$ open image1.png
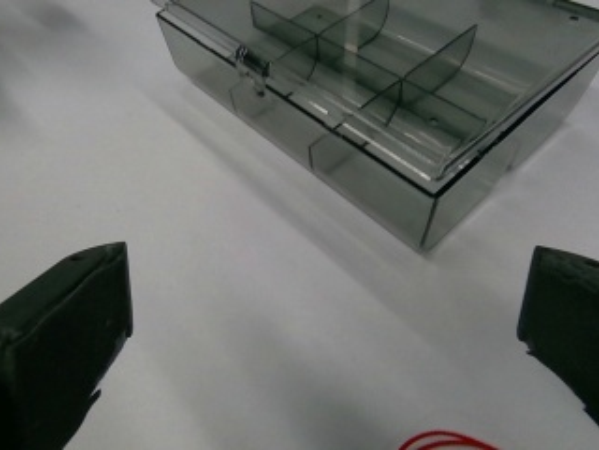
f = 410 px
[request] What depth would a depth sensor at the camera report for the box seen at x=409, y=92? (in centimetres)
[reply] ~21.6 cm
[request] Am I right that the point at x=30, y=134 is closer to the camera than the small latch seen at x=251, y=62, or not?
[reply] no
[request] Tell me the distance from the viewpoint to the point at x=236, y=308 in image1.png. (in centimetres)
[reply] ~16.1 cm
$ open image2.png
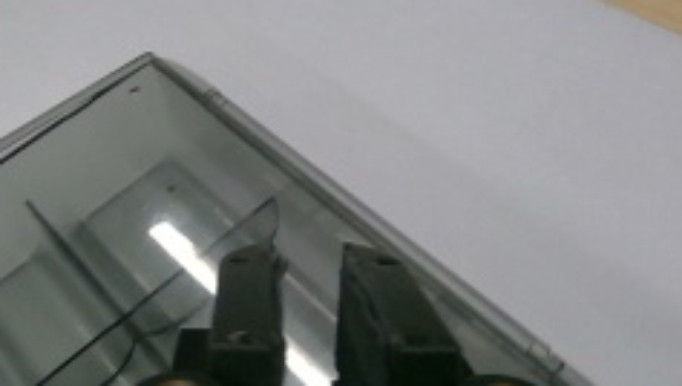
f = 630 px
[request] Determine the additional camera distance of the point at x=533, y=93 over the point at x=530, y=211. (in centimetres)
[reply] ~3.6 cm
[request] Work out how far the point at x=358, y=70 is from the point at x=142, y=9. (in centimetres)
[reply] ~10.6 cm
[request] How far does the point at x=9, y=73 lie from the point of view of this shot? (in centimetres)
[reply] ~26.5 cm
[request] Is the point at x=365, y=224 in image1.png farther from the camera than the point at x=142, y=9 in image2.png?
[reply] no
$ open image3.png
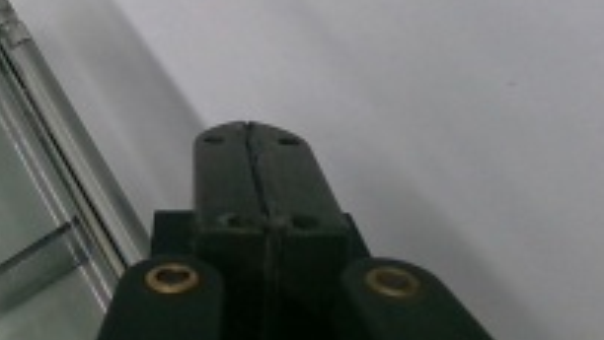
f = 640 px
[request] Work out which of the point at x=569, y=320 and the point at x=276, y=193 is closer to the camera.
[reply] the point at x=276, y=193
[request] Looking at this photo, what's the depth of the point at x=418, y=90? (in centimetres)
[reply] ~14.7 cm
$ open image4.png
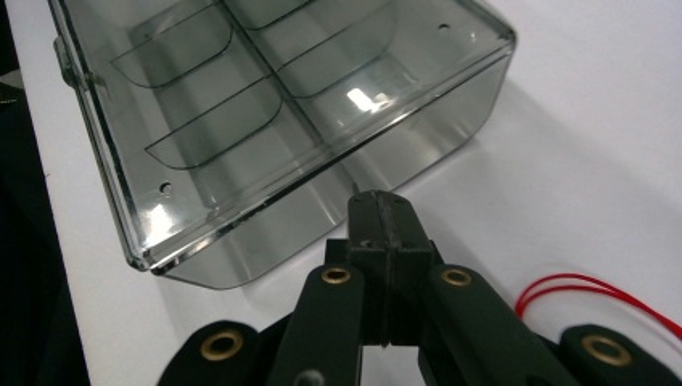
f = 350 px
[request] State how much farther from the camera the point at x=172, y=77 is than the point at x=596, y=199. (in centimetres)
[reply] ~5.7 cm
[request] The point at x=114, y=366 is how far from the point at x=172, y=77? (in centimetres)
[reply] ~13.4 cm
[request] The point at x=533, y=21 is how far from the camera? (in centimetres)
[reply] ~15.7 cm
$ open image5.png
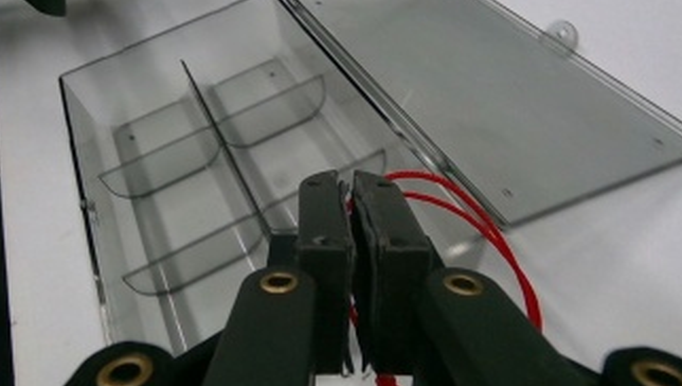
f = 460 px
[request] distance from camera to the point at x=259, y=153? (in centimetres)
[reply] ~23.3 cm
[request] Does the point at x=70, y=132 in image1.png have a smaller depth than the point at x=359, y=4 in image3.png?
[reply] no
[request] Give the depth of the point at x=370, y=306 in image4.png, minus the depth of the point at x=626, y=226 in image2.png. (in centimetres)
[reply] -14.3 cm
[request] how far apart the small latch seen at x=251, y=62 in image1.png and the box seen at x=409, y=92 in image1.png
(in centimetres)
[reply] ~8.9 cm
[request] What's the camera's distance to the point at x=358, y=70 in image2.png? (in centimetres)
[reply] ~26.7 cm
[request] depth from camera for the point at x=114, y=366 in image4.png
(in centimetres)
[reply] ~13.1 cm
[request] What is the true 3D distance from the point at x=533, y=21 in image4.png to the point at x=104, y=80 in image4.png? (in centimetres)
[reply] ~18.8 cm
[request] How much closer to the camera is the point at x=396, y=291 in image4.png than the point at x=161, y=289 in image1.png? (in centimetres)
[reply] 9.3 cm
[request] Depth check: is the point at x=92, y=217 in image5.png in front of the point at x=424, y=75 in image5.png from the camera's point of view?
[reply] yes
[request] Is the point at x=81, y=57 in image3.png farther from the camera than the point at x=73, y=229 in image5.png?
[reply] no
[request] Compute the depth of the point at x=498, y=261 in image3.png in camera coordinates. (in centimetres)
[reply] ~13.9 cm
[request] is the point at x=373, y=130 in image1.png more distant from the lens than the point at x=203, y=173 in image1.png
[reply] no
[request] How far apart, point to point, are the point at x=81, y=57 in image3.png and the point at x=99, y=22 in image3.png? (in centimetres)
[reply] ~1.0 cm
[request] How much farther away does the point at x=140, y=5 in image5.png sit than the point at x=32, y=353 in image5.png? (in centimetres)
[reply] ~14.7 cm
